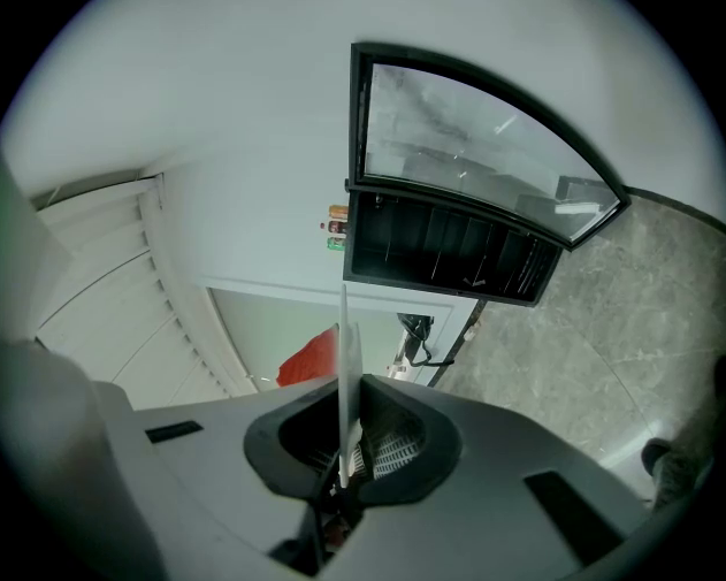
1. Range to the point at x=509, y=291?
81.7 centimeters.
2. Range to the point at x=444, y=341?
144.9 centimeters.
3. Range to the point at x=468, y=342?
140.9 centimeters.
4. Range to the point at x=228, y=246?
110.9 centimeters.
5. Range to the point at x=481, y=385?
118.2 centimeters.
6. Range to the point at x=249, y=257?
114.8 centimeters.
